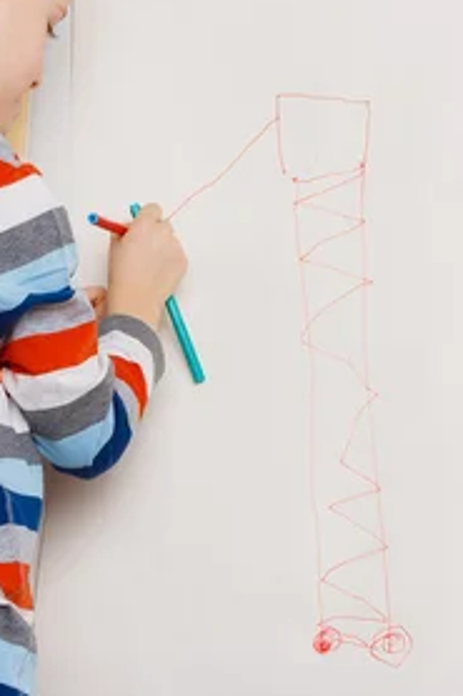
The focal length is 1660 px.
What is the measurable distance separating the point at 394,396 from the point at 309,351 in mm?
69

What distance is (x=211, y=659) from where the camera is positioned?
114 cm

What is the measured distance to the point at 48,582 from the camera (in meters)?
1.20

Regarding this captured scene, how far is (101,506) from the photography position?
119 centimetres

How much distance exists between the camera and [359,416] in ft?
3.71

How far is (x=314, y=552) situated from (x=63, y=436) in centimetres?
19

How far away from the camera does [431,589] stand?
110 cm

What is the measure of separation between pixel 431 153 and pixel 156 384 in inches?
10.0

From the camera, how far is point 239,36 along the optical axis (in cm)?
121

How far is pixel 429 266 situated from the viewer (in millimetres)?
1126

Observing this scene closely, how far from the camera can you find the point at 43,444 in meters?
1.11

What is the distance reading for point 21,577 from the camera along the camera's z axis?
106 centimetres

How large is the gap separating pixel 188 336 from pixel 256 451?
3.9 inches

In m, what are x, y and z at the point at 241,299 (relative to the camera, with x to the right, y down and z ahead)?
(0.01, -0.03, 1.18)

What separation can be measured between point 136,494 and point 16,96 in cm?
30

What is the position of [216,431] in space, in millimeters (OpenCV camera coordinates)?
(-11, 59, 1169)

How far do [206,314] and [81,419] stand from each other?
0.48ft

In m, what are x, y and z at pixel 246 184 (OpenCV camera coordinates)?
(0.01, -0.12, 1.19)
